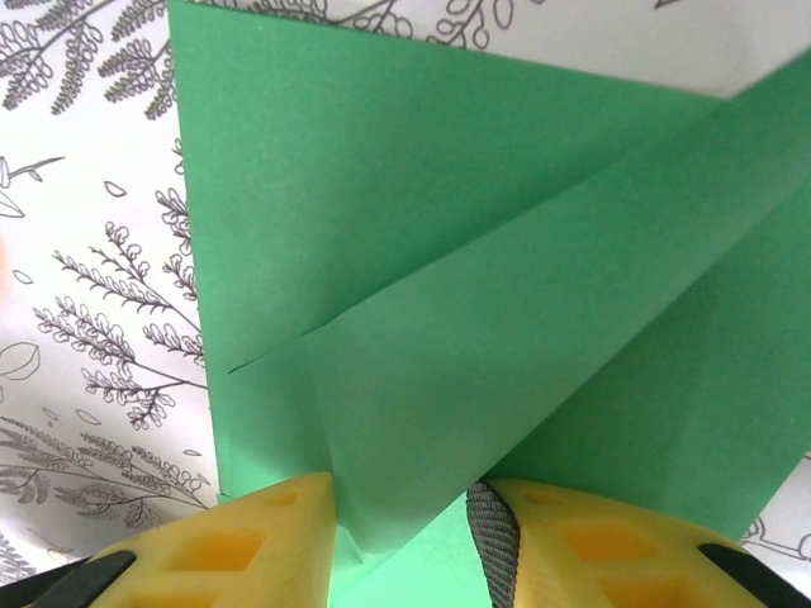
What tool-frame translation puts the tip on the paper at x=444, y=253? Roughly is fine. 0 cm right, 5 cm up and 0 cm back from the fingertips.
